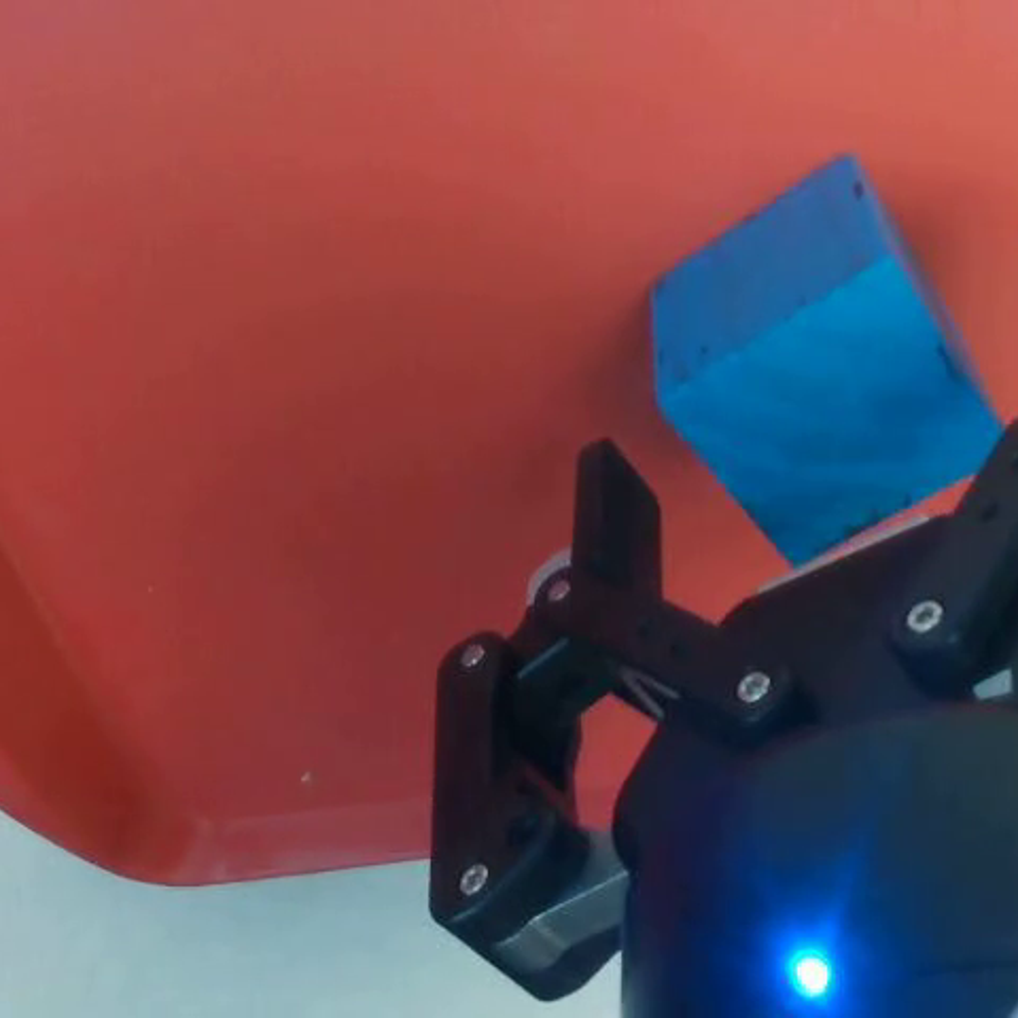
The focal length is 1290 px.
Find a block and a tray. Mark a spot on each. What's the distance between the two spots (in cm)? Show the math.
Block: at (823, 395), depth ≈ 23.0 cm
Tray: at (283, 321), depth ≈ 27.4 cm
Offset in the image plane ≈ 11.0 cm
Depth offset = 27.4 − 23.0 = 4.4 cm
Straight-line distance = √(offset in the image plane² + depth offset²) = √(11.0² + 4.4²) = 11.8 cm
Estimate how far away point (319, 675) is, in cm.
33.7
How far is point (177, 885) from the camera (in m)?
0.37
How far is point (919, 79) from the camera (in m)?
0.25
